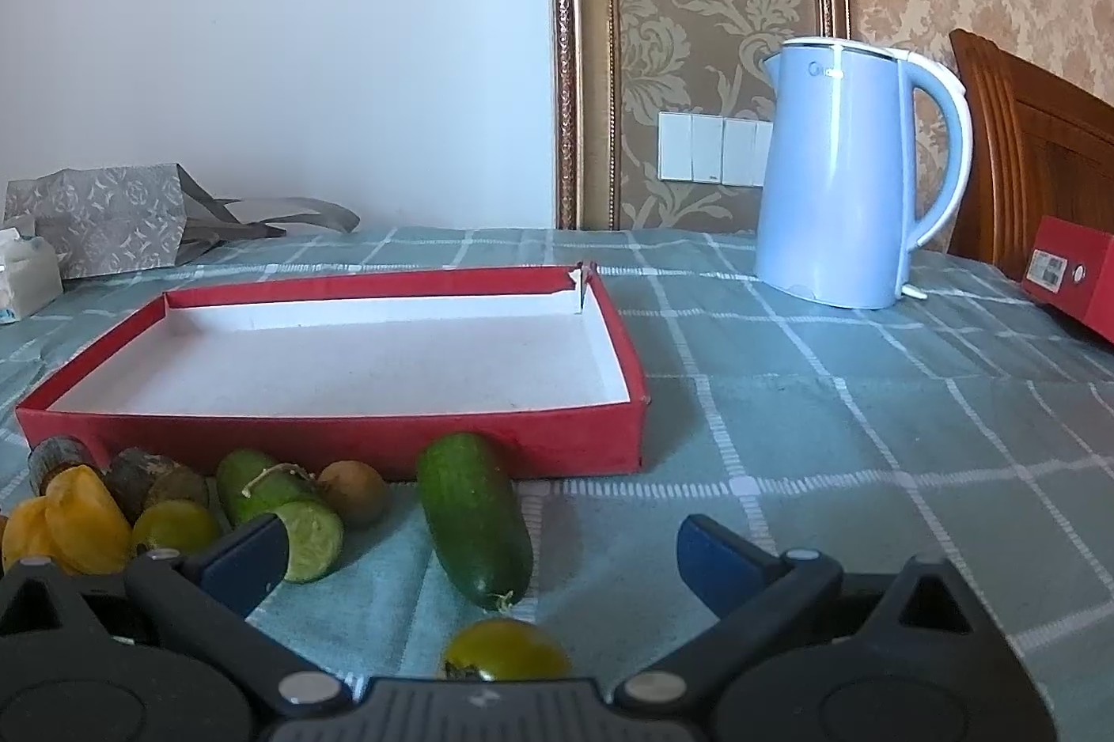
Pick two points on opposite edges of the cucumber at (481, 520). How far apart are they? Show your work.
True span: about 3.1 cm
Edges: (431, 536), (519, 508)
Apparent span = sqrt((519 - 431)^2 + (536 - 508)^2) = 92 px
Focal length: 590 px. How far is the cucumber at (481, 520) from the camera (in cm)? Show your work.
Depth = focal length * true span / apparent span = 590 * 3.1 / 92 = 19.9 cm
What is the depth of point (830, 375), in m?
0.324
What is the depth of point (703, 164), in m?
0.696
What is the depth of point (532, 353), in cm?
35.2
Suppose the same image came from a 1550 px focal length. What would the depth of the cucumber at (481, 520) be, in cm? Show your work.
Depth = focal length * true span / apparent span = 1550 * 3.1 / 92 = 52.2 cm
